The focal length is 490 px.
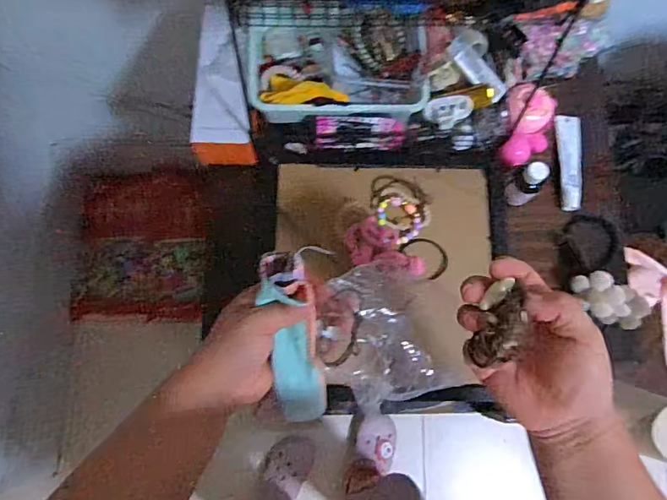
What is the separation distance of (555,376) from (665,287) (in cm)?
61.7

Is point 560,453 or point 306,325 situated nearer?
point 560,453

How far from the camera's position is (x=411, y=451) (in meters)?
1.136

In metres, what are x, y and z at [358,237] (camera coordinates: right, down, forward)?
(0.027, -0.013, 0.523)

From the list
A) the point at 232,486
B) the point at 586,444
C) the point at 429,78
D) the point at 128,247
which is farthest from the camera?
the point at 232,486

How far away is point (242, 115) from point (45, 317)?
0.387 meters

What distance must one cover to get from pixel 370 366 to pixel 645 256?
0.644 meters

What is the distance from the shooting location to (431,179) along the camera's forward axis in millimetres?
563

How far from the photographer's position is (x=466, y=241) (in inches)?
21.76

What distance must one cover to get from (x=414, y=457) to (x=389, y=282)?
30.18 inches

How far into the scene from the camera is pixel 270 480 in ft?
3.546

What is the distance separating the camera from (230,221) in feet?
3.290

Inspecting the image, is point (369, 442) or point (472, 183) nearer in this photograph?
point (472, 183)

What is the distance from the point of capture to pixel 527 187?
54.0 cm

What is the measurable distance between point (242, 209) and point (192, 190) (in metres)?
0.105

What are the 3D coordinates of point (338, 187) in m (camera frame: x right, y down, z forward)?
(0.006, -0.070, 0.552)

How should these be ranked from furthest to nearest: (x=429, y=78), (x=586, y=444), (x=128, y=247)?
(x=128, y=247), (x=429, y=78), (x=586, y=444)

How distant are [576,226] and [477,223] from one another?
113 millimetres

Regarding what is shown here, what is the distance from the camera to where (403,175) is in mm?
564

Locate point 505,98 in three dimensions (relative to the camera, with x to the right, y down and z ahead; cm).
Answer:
(18.8, -16.6, 53.7)

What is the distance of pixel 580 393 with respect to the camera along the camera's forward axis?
324 millimetres

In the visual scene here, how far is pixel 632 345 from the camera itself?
81.9cm

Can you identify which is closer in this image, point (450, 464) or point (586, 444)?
point (586, 444)
